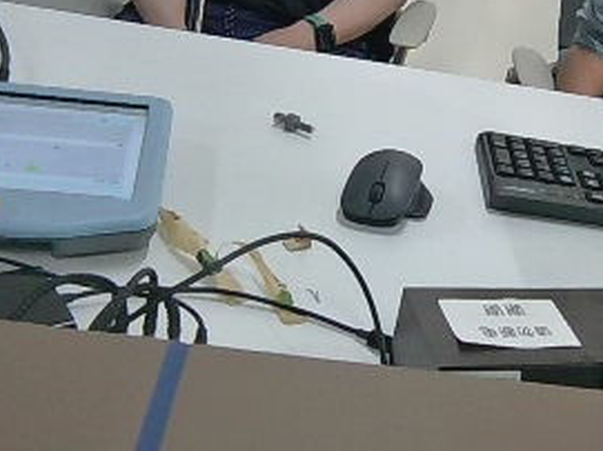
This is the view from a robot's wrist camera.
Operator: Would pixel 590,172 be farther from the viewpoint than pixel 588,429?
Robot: Yep
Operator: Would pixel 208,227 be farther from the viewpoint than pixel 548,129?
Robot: Nope
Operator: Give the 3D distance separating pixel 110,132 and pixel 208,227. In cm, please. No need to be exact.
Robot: 12 cm
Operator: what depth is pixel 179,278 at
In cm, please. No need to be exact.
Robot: 74 cm
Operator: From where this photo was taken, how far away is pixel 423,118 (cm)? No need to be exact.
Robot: 104 cm
